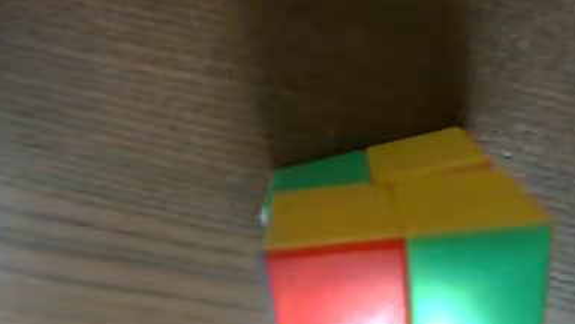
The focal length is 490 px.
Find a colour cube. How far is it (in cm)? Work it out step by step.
Position in the image: (409, 231)
Edge pixels: (271, 299), (547, 276)
Span in the image = sqrt((547 - 271)**2 + (299 - 276)**2) = 277 px
Actual span ~ 4.9 cm
Depth = focal length * actual span / span in the image = 490 * 4.9 / 277 = 8.7 cm
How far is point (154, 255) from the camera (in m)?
0.144
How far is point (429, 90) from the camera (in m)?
0.122
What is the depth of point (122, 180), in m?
0.134
